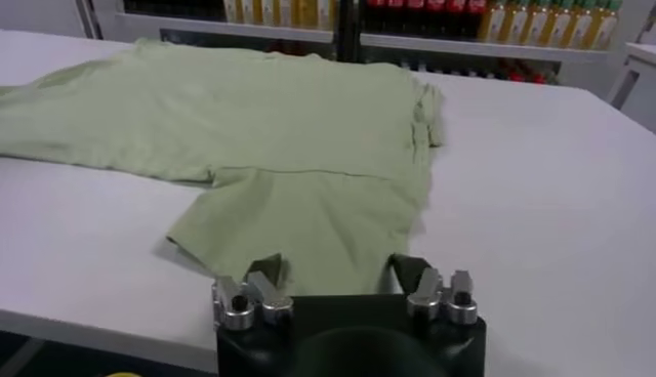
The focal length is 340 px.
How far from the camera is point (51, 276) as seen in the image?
9.68 inches

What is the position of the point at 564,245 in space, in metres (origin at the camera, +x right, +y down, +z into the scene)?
(0.209, 0.050, 0.299)

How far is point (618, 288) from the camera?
0.868ft

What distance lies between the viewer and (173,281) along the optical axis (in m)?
0.249

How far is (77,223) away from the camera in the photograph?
0.939ft

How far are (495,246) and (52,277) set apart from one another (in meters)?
0.353

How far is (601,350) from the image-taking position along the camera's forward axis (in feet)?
0.736

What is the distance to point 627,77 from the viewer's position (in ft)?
3.459

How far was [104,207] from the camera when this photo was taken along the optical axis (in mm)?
304

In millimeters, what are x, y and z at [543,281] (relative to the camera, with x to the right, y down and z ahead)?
(169, 73, 266)

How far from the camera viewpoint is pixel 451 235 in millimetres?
302

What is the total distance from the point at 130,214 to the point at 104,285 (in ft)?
0.246

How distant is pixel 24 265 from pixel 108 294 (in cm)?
7.5

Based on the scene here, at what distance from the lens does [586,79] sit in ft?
4.176

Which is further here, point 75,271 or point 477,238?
point 477,238

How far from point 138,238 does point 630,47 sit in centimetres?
140.3

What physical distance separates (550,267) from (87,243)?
38.2 centimetres

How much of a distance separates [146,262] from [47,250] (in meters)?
0.080

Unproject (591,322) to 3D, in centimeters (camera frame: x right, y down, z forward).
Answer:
(18.8, 9.5, 24.0)
